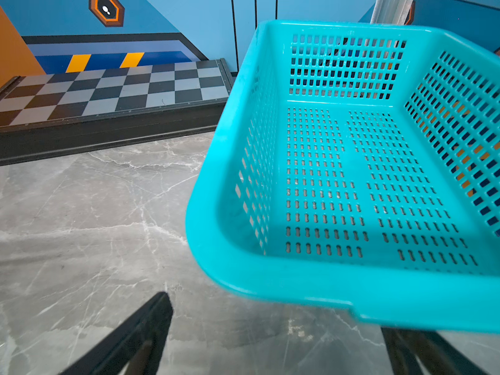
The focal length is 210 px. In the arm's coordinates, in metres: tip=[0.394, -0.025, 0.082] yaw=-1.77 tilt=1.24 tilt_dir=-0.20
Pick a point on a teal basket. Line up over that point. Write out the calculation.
Teal basket: pixel (386, 190)
Spot straight below the gripper: (274, 303)
Error right in the picture ≈ 0.123 m
Error up in the picture ≈ 0.125 m
Picture right, in the arm's axes = (cos(yaw), sin(yaw)) = (cos(-1.77), sin(-1.77)) = (-0.198, -0.980)
Picture up, in the arm's axes = (-sin(yaw), cos(yaw)) = (0.980, -0.198)
Move = error right × picture right + error up × picture up = 0.123 × (-0.198, -0.980) + 0.125 × (0.980, -0.198) = (0.098, -0.145) m
Target = tip + move = (0.394, -0.025) + (0.098, -0.145) = (0.492, -0.170) m
Length of the move = √(0.098² + (-0.145)²) = 0.175 m
Lined up to begin with (within 0.02 m)? 0.175 ≥ 0.02, so no
